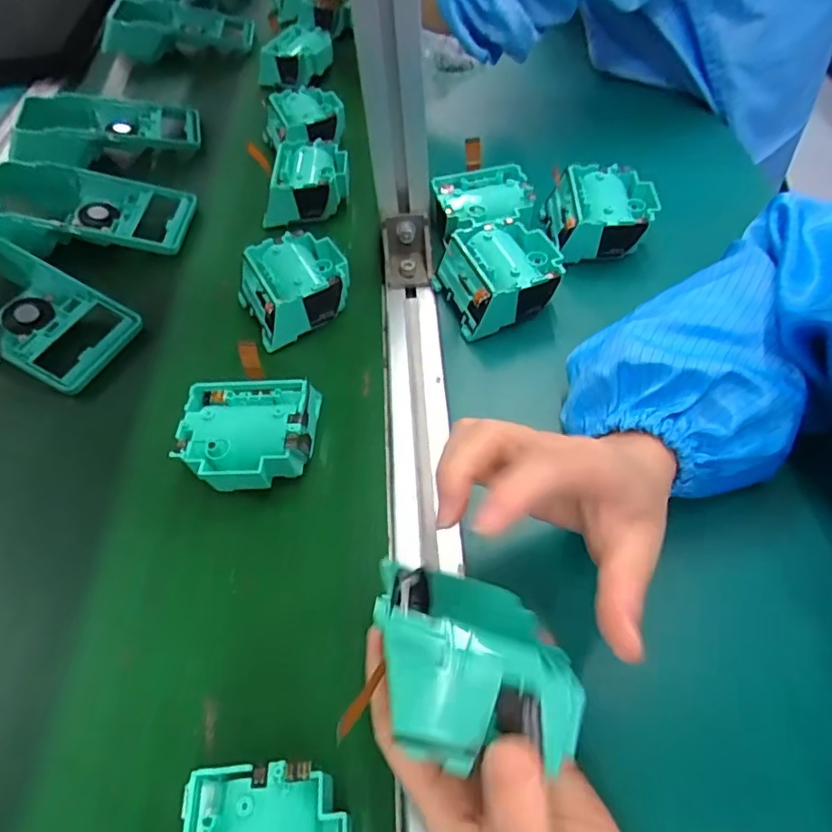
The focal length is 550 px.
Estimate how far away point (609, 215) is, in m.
0.42
